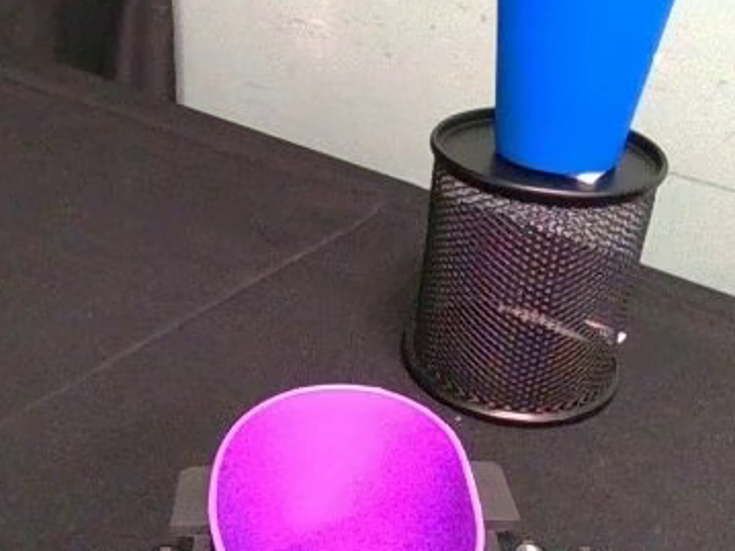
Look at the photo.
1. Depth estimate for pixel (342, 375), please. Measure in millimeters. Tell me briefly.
In this image, the depth of pixel (342, 375) is roughly 333 mm.
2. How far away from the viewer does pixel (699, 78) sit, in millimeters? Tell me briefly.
Measured from the camera, pixel (699, 78) is 643 mm away.
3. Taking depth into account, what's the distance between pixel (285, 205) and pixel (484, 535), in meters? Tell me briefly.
Measured in 3D, the distance from pixel (285, 205) to pixel (484, 535) is 0.34 m.
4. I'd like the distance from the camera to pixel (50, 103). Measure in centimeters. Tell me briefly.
Pixel (50, 103) has a depth from the camera of 60 cm.
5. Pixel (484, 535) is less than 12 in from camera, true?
yes
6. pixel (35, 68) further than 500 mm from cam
yes
